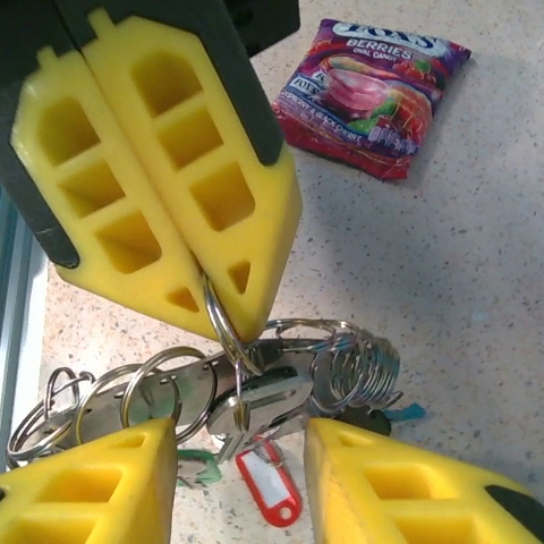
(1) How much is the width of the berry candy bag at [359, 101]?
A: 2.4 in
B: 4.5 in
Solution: B: 4.5 in
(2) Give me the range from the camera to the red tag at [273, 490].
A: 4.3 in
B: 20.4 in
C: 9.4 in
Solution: C: 9.4 in
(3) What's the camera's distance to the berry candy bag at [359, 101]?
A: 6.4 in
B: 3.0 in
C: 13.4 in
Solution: C: 13.4 in
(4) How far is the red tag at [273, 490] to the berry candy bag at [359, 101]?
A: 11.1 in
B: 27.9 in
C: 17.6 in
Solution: A: 11.1 in
